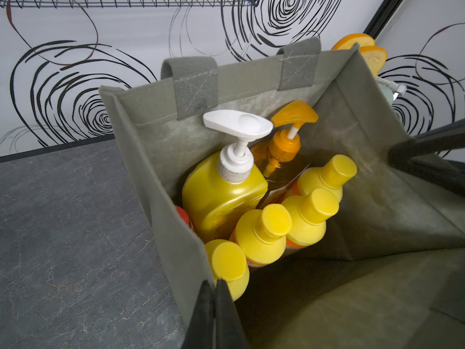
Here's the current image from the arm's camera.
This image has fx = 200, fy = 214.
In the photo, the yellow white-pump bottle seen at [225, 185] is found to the right of the gripper.
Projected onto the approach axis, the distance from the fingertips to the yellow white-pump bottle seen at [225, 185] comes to 12 centimeters.
